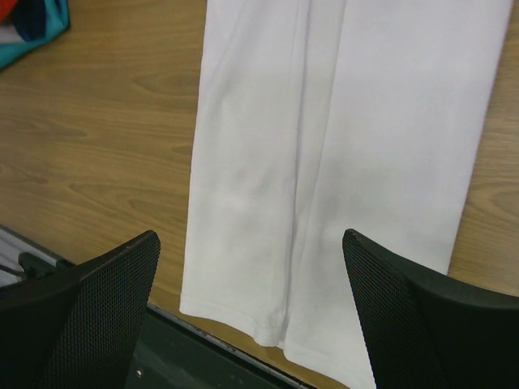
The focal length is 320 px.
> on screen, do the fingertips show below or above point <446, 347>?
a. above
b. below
a
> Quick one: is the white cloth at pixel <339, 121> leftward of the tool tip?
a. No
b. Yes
a
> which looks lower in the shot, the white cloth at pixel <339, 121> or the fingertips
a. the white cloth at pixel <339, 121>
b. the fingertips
b
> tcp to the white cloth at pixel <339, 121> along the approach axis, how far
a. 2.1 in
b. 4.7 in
b
